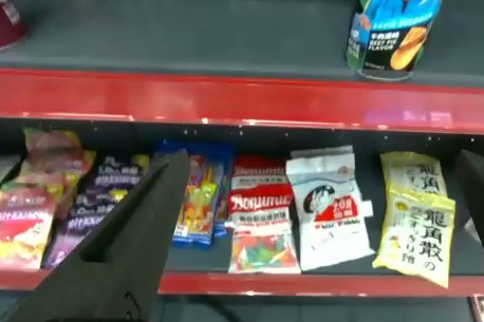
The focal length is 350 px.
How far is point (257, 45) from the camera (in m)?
0.316
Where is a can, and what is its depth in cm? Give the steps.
Location: (395, 7)
Opposite edges: (351, 23), (428, 33)
Size in pixels = √((428 − 351)² + (33 − 23)²) = 78 px
Real size ≈ 5.9 cm
Distance = focal length × real size ÷ size in pixels = 350 × 5.9 ÷ 78 = 26.5 cm
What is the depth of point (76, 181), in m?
0.694
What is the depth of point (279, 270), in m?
0.612
